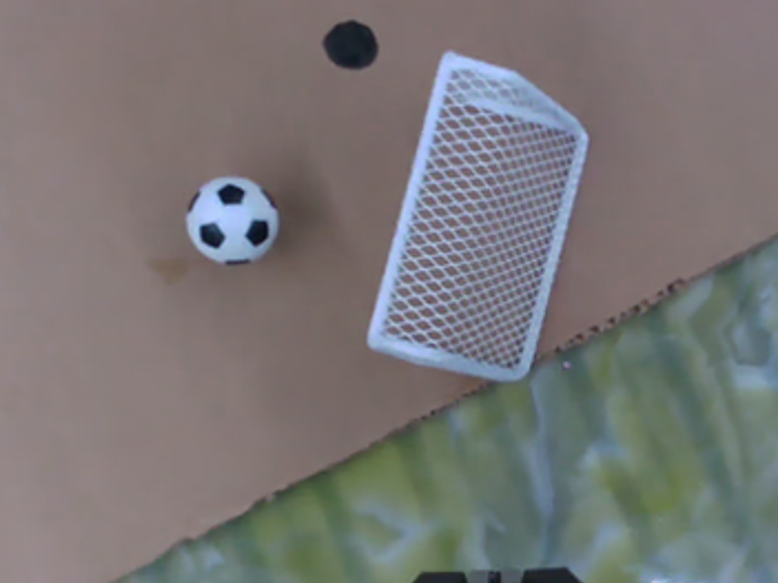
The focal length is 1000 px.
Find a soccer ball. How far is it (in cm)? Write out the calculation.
Position in the image: (231, 220)
Endpoints: (187, 220), (278, 220)
Size in pixels = 278 - 187 = 91 px
Actual size: about 3.5 cm
Distance = focal length * actual size / size in pixels = 1000 * 3.5 / 91 = 38.5 cm
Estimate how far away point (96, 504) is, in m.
0.43
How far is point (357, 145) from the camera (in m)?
0.43
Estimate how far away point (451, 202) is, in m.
0.38
